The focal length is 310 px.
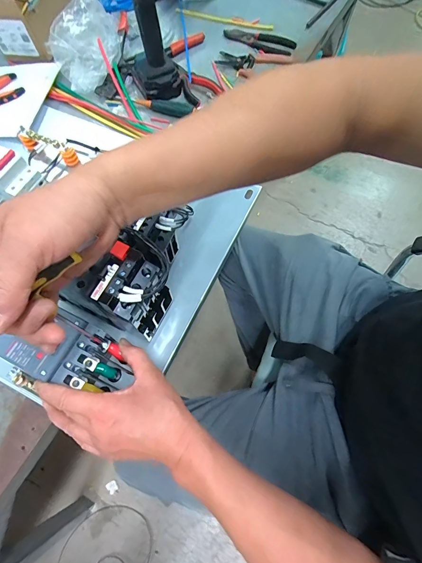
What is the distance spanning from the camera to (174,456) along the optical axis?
0.321m

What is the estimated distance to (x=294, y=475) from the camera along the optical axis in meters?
0.439

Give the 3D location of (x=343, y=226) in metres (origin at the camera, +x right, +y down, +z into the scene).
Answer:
(0.517, -0.213, 1.227)

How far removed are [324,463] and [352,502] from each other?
0.051 m

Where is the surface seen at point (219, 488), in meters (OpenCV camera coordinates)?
(0.008, 0.200, 0.305)

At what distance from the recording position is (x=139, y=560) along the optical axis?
814 millimetres

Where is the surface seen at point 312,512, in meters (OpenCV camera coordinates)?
(0.101, 0.230, 0.313)

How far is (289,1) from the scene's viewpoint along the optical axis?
757 millimetres

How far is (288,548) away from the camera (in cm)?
28.3

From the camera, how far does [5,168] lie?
17.65 inches

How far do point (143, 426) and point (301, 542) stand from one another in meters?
0.179

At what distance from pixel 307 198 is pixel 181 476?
45.45 inches

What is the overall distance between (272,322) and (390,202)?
0.921m

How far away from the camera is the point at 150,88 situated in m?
0.578

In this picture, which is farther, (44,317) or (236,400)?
(236,400)

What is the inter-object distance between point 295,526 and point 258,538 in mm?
36

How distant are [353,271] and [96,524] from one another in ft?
3.024

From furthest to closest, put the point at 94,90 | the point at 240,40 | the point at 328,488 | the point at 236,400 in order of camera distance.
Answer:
the point at 240,40
the point at 94,90
the point at 236,400
the point at 328,488

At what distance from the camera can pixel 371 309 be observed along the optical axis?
509 mm

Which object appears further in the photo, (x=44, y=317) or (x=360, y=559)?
(x=360, y=559)

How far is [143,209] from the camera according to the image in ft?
0.866

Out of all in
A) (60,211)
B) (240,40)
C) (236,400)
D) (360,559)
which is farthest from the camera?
(240,40)

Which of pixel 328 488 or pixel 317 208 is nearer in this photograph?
pixel 328 488
